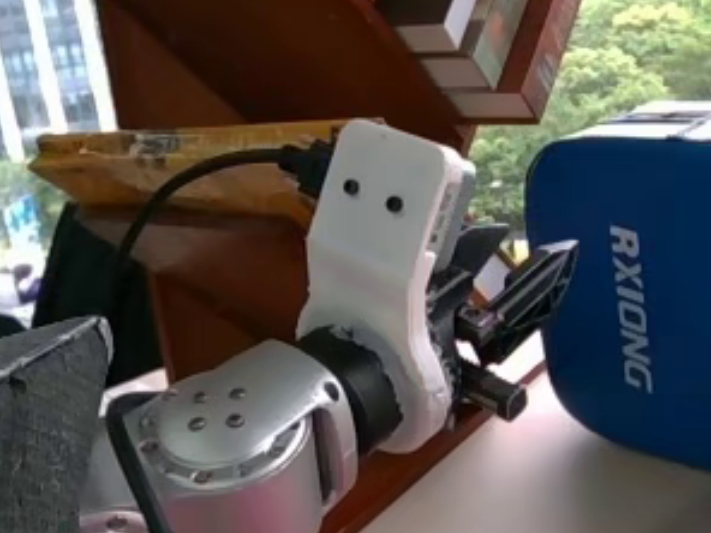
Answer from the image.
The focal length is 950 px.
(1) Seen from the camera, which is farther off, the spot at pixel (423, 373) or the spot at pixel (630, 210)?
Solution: the spot at pixel (630, 210)
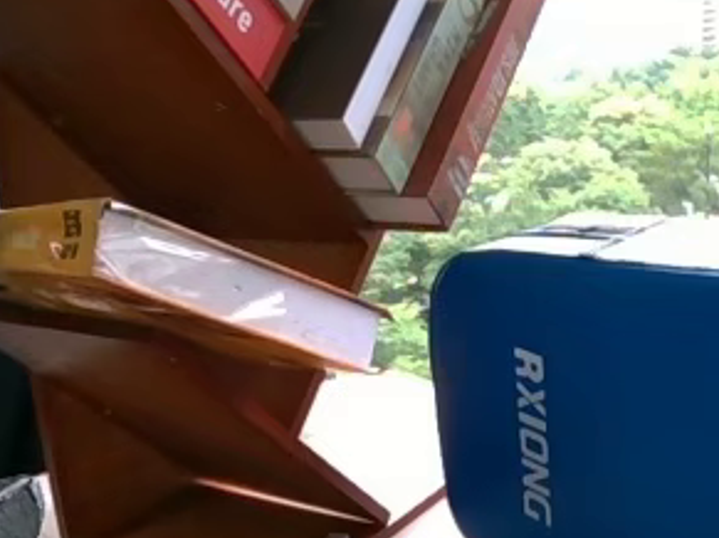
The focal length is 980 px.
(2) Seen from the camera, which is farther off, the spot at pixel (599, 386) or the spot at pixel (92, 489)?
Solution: the spot at pixel (92, 489)
